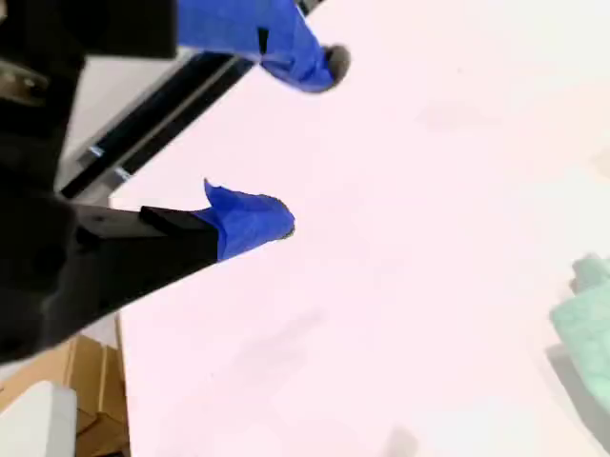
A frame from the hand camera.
Find the depth of the point at x=233, y=183. In mm, please.
430 mm

Need depth of the point at x=510, y=185 from the camera. In mm, please.
235 mm

Compute the norm of the vector from the point at x=482, y=169 to the point at x=533, y=241. In mm, please.
64 mm

Tell me the distance from the camera to the point at x=533, y=241. In mm, please.
212 mm

Give the depth of the point at x=482, y=169 relative to the camera. In mm, please.
253 mm

What depth would a depth sensor at the camera report for the point at x=526, y=228? In mm, please.
217 mm

How far apart are the point at x=526, y=228 and the point at x=510, y=185 in real space, point to point? In mm, please.
33 mm

